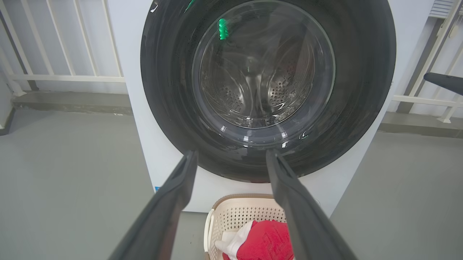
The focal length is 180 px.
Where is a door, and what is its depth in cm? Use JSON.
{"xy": [173, 90], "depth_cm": 38.8}
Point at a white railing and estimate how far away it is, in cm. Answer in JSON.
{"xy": [65, 77], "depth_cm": 126.5}
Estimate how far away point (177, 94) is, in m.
0.394
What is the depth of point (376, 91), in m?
0.337
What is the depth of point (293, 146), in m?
0.442
